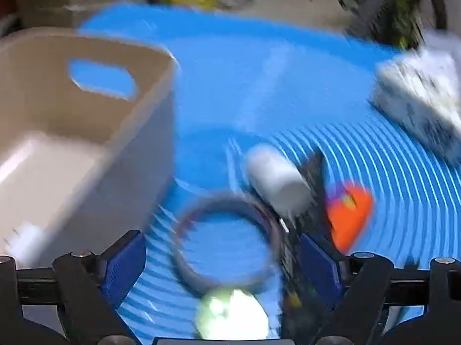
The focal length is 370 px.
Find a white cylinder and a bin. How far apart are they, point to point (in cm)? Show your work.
White cylinder: pixel (277, 179), depth: about 28.8 cm
Bin: pixel (131, 63), depth: about 31.2 cm
Gap across the image: about 15.9 cm
Depth gap = 31.2 - 28.8 = 2.4 cm
Total distance = sqrt(gap across the image^2 + depth gap^2) = sqrt(15.9^2 + 2.4^2) = 16.1 cm
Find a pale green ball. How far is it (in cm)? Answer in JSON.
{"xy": [230, 315], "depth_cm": 23.6}
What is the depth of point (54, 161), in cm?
36.4
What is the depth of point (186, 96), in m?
0.452
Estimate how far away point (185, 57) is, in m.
0.521
